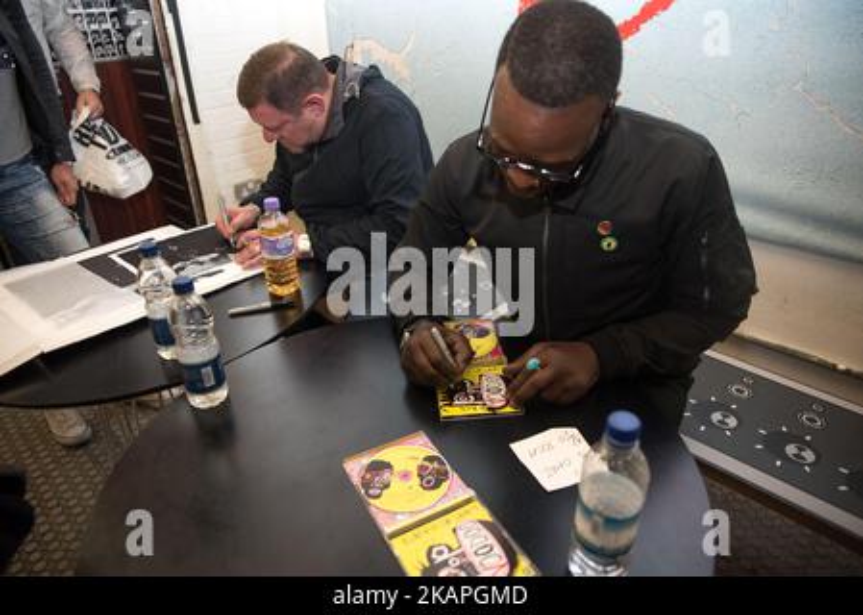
[request] distance from the cd case located at (431,514) to the black sunglasses located at (535,168)? Report lengths in inches. Round it.
[reply] 18 inches
[request] Checking: how far is the surface at (641,335) from the colorful album cover located at (462,546)? Report lengths in inches. Round it.
[reply] 17 inches
[request] How far is the colorful album cover located at (462,546) from me, looking through this camera? Report lengths in inches. Round it.
[reply] 30 inches
[request] Is it the case that the handwritten note located at (554,456) lies farther from the camera than the white plastic water bottle located at (610,500)? (yes/no)
[reply] yes
